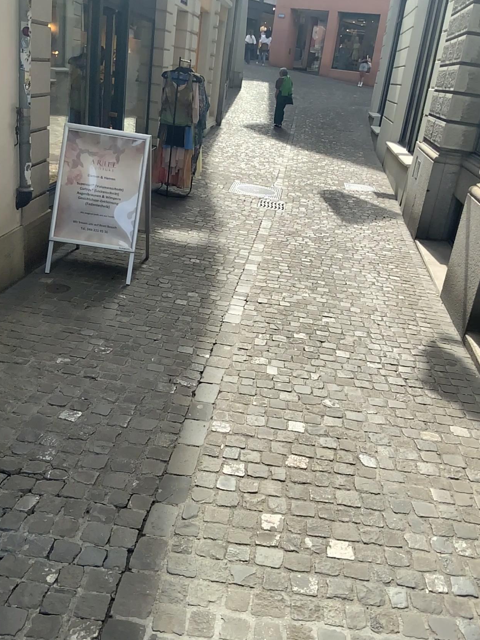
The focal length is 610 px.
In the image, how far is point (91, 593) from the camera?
195 centimetres

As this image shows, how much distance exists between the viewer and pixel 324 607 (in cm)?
201

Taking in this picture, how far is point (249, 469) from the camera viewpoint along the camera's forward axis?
2685mm

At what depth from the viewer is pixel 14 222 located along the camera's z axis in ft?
13.6

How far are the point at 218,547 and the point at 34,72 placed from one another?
339 cm

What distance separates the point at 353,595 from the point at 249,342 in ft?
6.82

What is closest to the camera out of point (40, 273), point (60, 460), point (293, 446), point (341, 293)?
point (60, 460)

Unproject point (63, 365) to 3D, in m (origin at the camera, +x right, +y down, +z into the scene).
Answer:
(-0.95, 0.25, 3.31)

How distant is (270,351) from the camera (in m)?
3.89

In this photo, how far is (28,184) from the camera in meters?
4.31

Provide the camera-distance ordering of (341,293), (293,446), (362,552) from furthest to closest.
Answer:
(341,293) > (293,446) > (362,552)

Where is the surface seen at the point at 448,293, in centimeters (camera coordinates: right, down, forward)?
(160, -20, 466)

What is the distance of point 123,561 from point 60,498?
1.31ft

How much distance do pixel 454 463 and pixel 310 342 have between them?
141 centimetres

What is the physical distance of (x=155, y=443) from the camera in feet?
9.08

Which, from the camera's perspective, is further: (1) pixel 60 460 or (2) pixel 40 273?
(2) pixel 40 273

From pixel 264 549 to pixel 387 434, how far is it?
109 cm

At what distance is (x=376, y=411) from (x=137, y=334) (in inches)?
60.4

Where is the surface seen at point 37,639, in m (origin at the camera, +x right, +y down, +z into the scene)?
(-0.58, 0.91, 1.78)

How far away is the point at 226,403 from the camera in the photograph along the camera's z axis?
321 centimetres

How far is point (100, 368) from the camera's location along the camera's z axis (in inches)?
132

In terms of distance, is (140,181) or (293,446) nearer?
(293,446)
